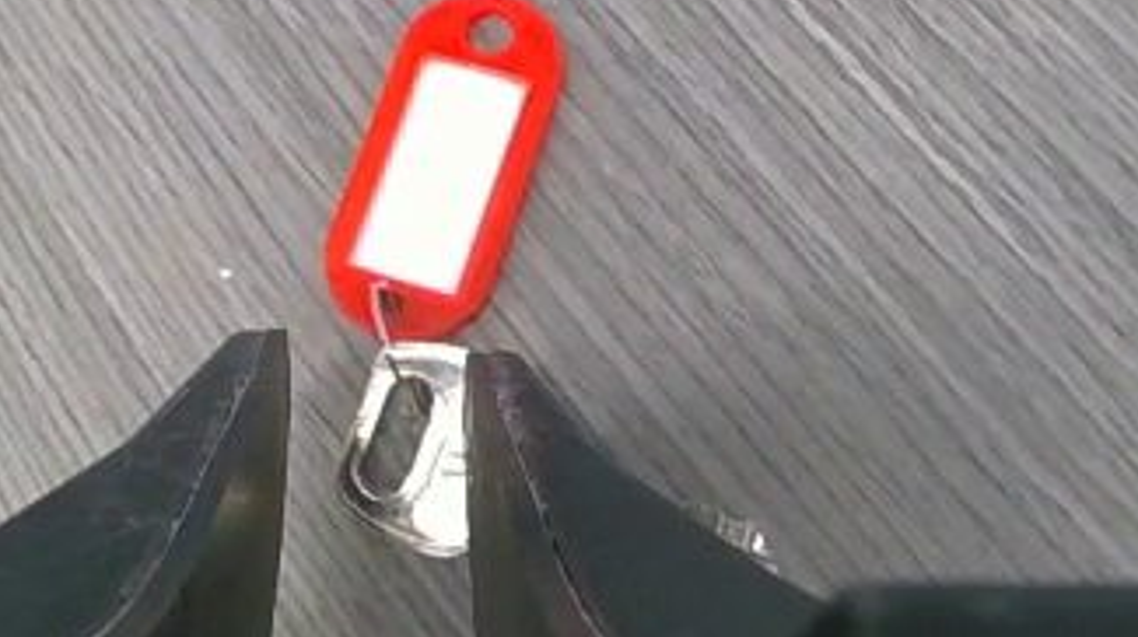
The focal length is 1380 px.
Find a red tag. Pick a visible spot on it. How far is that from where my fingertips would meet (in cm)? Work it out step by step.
Where the fingertips would meet: pixel (364, 389), depth ≈ 14.9 cm
Red tag: pixel (460, 127), depth ≈ 17.6 cm
Ahead = object depth − fingertip depth = 17.6 − 14.9 = 2.7 cm
Right of the fingertips ≈ 1.2 cm
Down from the fingertips ≈ -3.0 cm
Straight-line distance = √(ahead² + right² + down²) = √(2.7² + 1.2² + (-3.0)²) = 4.2 cm
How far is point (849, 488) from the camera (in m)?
0.159
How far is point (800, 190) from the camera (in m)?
0.170
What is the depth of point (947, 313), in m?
0.163
